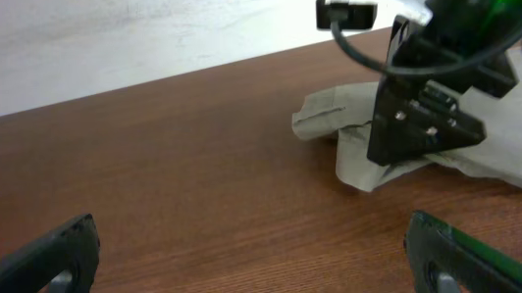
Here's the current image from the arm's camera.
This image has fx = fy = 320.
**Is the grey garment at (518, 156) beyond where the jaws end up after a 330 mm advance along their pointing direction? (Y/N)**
N.

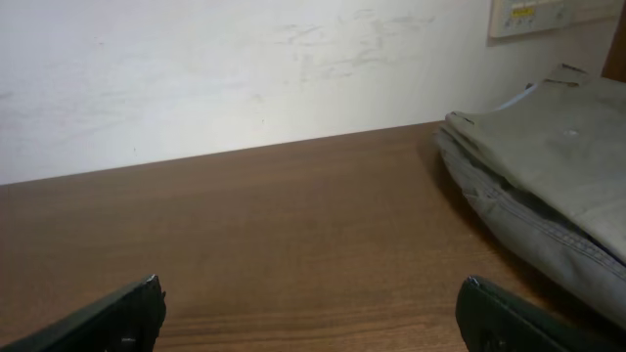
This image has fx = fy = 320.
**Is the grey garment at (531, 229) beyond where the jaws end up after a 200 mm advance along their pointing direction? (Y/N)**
N.

